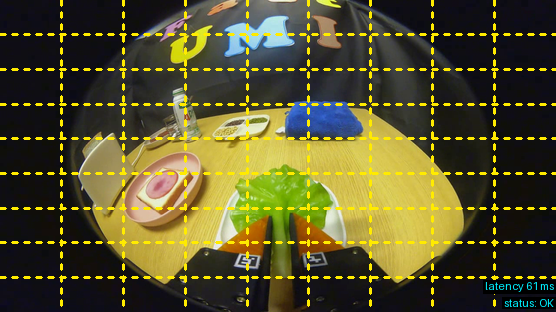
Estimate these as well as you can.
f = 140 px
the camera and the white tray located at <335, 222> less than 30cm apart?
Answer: Yes
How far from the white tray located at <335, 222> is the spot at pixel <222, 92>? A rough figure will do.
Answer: 80cm
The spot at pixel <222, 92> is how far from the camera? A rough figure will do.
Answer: 63cm
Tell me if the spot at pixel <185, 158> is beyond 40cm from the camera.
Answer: No
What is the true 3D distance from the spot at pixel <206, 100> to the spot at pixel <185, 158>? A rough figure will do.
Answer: 59cm
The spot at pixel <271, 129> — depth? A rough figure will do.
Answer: 40cm
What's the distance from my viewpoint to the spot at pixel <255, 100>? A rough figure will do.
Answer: 67cm
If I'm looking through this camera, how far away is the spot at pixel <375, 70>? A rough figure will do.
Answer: 48cm
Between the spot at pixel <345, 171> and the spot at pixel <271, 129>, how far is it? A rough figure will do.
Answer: 26cm
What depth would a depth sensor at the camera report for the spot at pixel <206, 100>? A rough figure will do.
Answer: 65cm
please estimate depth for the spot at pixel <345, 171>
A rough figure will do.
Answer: 23cm
